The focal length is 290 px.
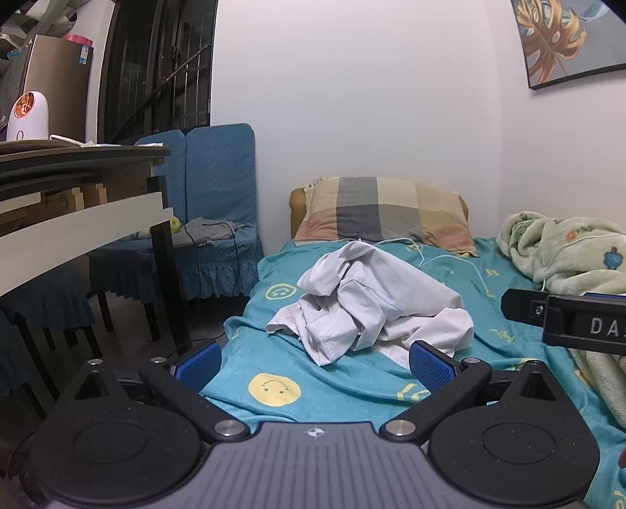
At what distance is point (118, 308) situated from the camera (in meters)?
1.366

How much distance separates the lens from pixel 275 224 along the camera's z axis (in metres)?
1.482

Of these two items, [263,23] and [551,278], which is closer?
[551,278]

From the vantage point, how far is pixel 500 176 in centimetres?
132.5

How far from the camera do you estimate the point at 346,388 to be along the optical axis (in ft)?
1.169

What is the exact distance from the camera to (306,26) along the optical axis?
1.129m

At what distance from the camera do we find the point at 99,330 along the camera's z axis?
115.5 centimetres

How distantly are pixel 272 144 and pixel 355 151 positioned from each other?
412mm

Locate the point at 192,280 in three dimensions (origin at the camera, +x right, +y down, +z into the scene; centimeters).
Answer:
(-48.8, 3.3, 108.6)

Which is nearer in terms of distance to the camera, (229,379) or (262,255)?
(229,379)

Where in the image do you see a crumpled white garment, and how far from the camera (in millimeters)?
[376,302], 434 millimeters

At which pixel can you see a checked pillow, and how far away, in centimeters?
(384,213), 113.6 centimeters

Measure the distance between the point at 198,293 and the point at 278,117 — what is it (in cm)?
92.5

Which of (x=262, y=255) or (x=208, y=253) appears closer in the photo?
(x=208, y=253)

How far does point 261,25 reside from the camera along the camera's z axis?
1.129 m

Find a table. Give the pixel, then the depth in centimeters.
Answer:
[78, 219], 42.7 centimeters

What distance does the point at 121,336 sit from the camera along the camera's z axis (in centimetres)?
114.4

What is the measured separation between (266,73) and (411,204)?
985mm

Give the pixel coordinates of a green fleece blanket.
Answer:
(567, 251)

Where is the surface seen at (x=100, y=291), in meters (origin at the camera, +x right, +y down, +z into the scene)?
(-1.019, 0.091, 1.103)

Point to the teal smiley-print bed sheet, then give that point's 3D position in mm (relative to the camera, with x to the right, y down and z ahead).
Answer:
[489, 341], at (311, 124, 448)

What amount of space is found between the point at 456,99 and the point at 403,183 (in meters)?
0.620
